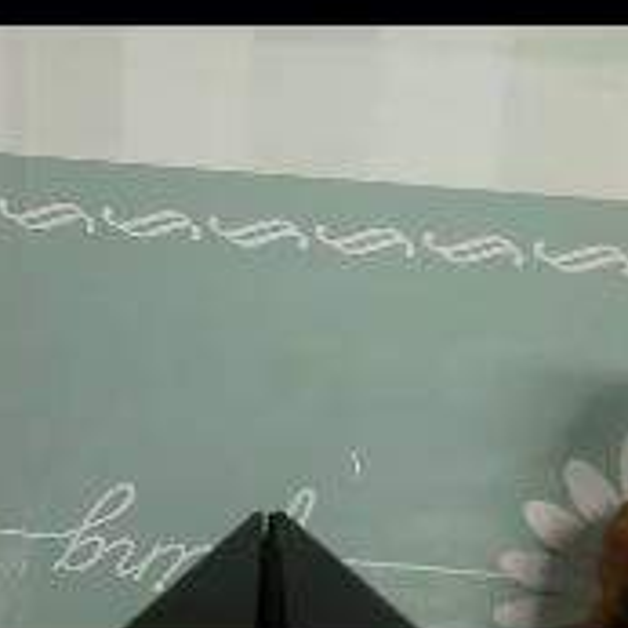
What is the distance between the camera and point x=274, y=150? Measured from the camera, point x=274, y=150 is 28.2 cm away.
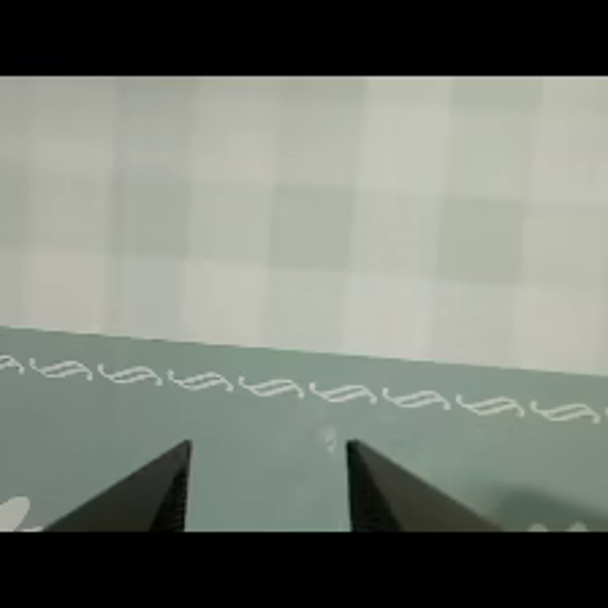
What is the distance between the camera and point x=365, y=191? Measured from the camera, point x=365, y=191 is 30.5 cm away.
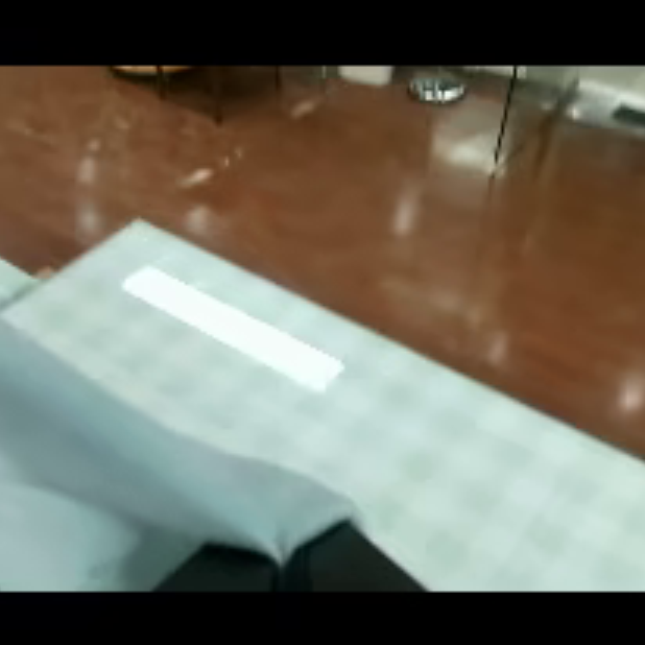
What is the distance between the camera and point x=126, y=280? Measured from the camera, point x=126, y=280 is 102.9 cm away.
